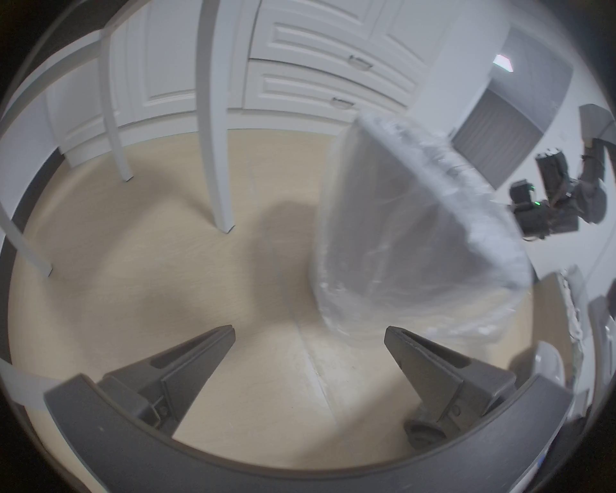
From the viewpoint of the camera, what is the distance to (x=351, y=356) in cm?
23.7

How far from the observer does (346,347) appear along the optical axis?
0.243 metres

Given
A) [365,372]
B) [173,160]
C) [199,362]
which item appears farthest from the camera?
[173,160]

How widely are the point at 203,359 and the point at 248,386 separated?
18.7 centimetres

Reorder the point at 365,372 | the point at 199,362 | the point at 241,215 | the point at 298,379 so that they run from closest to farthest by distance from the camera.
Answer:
the point at 199,362
the point at 298,379
the point at 365,372
the point at 241,215

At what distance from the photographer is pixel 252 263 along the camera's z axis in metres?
0.278

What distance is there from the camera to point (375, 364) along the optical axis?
9.31 inches

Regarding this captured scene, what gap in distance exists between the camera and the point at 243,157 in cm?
43.8

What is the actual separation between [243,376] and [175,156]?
587 millimetres

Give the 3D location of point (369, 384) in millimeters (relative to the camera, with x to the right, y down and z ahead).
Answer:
(102, 226, 215)

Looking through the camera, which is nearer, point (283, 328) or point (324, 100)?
point (283, 328)

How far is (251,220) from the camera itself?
32.5 cm

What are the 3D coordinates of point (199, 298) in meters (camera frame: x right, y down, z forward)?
(-0.168, 0.079, 0.223)

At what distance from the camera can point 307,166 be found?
488mm

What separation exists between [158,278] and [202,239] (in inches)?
4.09

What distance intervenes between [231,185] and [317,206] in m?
0.217

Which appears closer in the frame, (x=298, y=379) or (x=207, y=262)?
(x=298, y=379)

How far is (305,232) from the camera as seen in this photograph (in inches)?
13.58

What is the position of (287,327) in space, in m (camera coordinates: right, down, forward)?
(-0.031, 0.122, 0.239)

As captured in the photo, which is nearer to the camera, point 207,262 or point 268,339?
point 268,339

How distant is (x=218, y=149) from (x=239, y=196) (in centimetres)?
19.0

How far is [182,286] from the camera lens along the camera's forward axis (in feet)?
0.730

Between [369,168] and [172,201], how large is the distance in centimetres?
39.7
